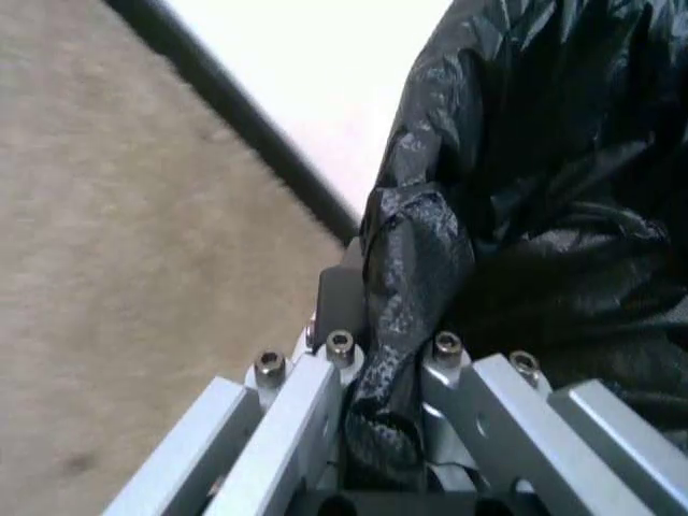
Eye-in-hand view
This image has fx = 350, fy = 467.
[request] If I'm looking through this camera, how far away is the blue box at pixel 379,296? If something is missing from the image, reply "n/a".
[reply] n/a
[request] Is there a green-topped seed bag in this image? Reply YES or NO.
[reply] NO
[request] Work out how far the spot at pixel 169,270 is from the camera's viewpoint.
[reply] Roughly 37.0 cm from the viewpoint.
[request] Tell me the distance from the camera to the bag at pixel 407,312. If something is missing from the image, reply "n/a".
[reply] Looks like 9.8 cm.
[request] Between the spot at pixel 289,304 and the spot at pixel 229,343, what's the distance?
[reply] I'd say 9.2 cm.
